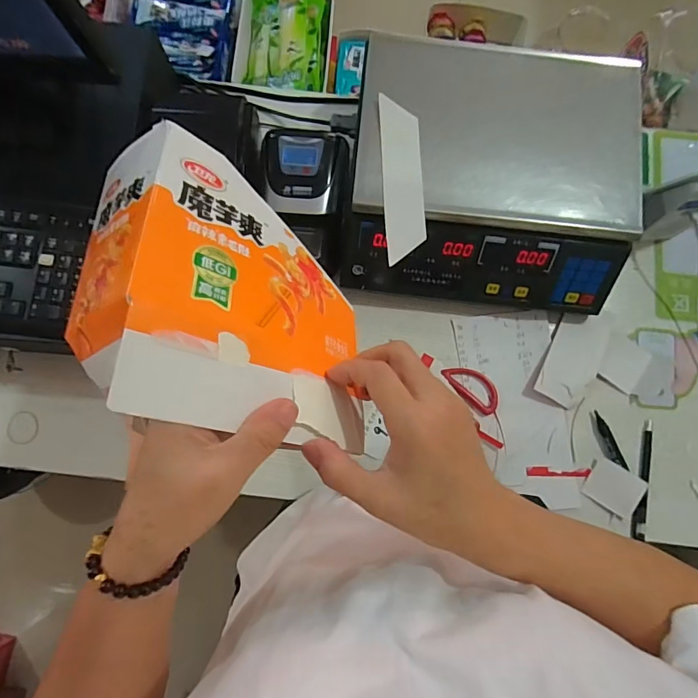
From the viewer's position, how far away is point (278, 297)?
27.0 centimetres

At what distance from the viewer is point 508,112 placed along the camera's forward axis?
50.9 cm

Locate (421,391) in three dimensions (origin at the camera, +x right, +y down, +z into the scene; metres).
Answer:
(0.042, 0.024, 0.249)

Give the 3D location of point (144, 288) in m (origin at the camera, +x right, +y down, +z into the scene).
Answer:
(-0.101, -0.030, 0.214)

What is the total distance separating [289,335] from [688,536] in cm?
61.5

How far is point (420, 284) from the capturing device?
0.569 metres

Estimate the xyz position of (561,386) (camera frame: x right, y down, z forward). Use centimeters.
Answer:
(28.1, 4.9, 57.2)

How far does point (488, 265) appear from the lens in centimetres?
54.6

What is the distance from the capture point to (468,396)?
579 mm

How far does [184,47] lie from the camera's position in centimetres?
70.1

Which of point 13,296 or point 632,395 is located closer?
point 13,296

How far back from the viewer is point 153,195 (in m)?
0.235

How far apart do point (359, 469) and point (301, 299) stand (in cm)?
11.6

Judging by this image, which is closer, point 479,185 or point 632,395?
point 479,185

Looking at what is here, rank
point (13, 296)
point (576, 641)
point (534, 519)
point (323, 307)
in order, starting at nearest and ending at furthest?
point (576, 641)
point (534, 519)
point (323, 307)
point (13, 296)

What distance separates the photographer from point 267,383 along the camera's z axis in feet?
0.803

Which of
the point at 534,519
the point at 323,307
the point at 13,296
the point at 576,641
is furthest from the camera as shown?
the point at 13,296

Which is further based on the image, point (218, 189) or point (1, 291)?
point (1, 291)

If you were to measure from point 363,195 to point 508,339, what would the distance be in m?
0.280

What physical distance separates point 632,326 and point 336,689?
604 mm

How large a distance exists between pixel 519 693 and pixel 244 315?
0.714 feet

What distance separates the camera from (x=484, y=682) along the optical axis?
7.31 inches

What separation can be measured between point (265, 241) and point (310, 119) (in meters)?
0.453
